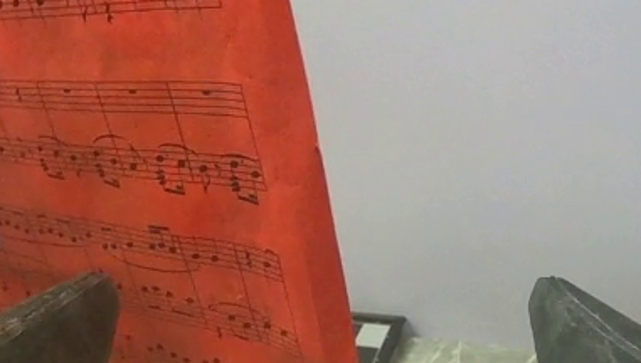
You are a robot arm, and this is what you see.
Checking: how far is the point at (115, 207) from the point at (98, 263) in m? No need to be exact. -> ~0.02 m
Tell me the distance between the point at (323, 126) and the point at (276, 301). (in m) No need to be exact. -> ~0.62 m
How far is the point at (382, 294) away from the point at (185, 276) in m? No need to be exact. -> ~0.72 m
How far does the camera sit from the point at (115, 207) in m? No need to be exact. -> ~0.18 m
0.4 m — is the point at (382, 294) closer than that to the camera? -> nope
